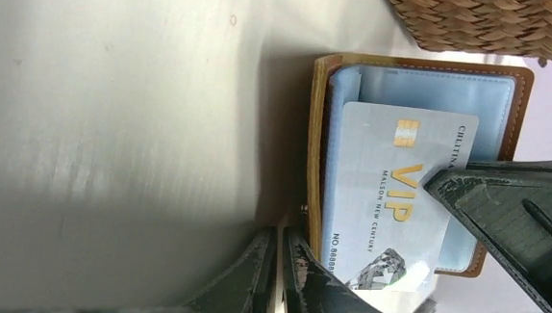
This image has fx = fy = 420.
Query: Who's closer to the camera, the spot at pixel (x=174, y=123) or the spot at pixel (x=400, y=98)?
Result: the spot at pixel (x=174, y=123)
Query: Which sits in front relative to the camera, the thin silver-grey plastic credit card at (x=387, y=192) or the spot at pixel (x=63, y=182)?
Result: the spot at pixel (x=63, y=182)
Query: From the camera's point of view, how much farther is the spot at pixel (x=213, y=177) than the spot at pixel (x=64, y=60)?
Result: ~43 mm
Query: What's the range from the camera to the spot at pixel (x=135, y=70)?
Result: ~89 mm
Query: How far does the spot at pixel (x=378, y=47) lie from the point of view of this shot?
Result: ~211 mm
